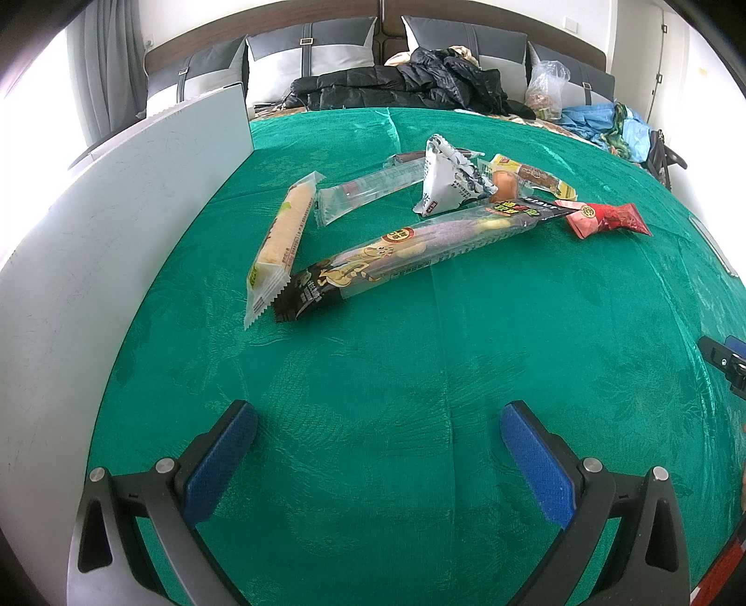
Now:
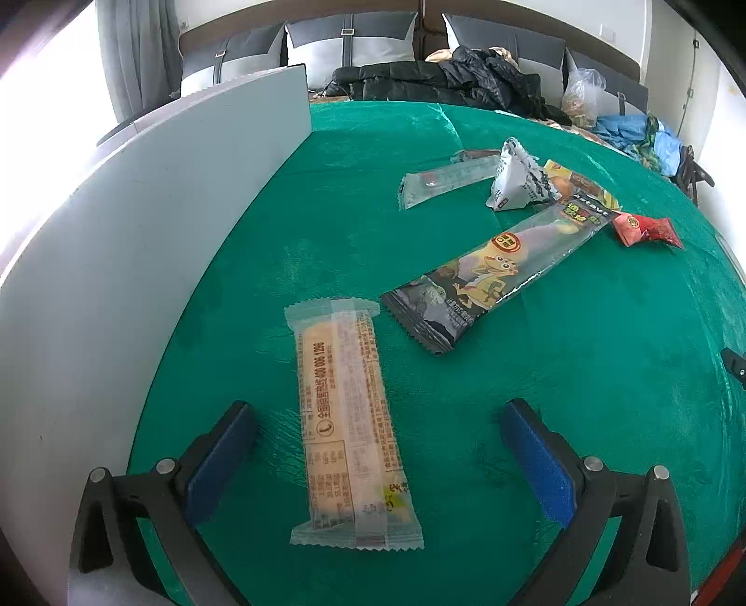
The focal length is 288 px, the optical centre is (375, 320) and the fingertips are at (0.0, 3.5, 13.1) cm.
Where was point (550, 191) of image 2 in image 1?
[485, 186]
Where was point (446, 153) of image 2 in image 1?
[380, 160]
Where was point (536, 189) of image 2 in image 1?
[468, 186]
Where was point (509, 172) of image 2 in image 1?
[435, 172]
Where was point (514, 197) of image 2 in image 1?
[443, 198]
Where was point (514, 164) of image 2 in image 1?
[440, 163]
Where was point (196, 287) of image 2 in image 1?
[133, 322]
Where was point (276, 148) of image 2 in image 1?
[212, 173]
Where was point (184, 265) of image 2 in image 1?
[118, 302]
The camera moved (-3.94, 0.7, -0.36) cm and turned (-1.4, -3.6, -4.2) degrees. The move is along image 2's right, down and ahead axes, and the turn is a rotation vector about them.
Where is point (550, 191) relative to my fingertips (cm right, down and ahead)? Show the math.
Same point in image 1: (485, 186)
Lens distortion: too large to triangulate
Estimated depth ≈ 18.1 cm
Right of the camera ≈ 13.9 cm
Down from the camera ≈ -10.3 cm
From the fingertips = (right, down, depth) − fingertips = (13.9, -10.3, 18.1) − (0.0, 3.5, 13.1) = (13.9, -13.8, 5.0) cm
If I closed now, would that point be between the fingertips? no
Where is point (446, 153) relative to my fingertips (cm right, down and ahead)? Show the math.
Same point in image 1: (380, 160)
Lens distortion: too large to triangulate
Estimated depth ≈ 25.8 cm
Right of the camera ≈ 7.5 cm
Down from the camera ≈ -17.5 cm
From the fingertips = (right, down, depth) − fingertips = (7.5, -17.5, 25.8) − (0.0, 3.5, 13.1) = (7.5, -21.0, 12.7) cm
If I closed now, would that point be between the fingertips? no
